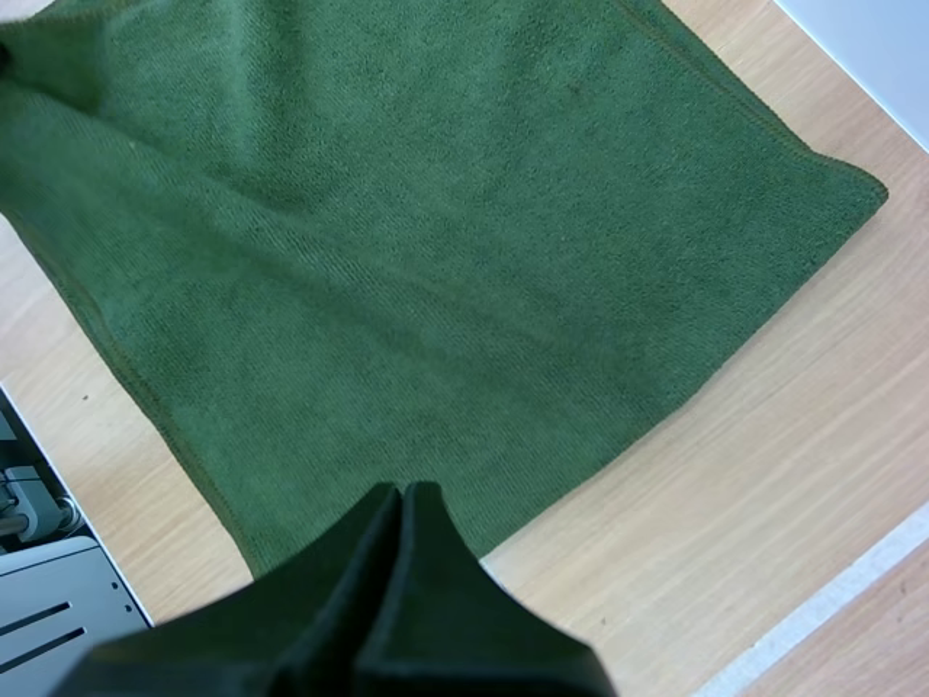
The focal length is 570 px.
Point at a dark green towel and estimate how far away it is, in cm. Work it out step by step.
Pixel: (436, 247)
Opposite edges: (55, 286), (800, 286)
Span in pixels = 800 − 55 = 745 px
Physical span ≈ 38.4 cm
Distance = focal length × physical span / span in pixels = 570 × 38.4 / 745 = 29.4 cm
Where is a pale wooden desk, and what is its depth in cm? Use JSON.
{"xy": [784, 437], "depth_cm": 26.5}
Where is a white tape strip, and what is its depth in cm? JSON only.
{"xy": [828, 596], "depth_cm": 25.5}
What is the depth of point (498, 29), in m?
0.298
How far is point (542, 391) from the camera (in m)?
0.275
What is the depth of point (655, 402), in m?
0.270
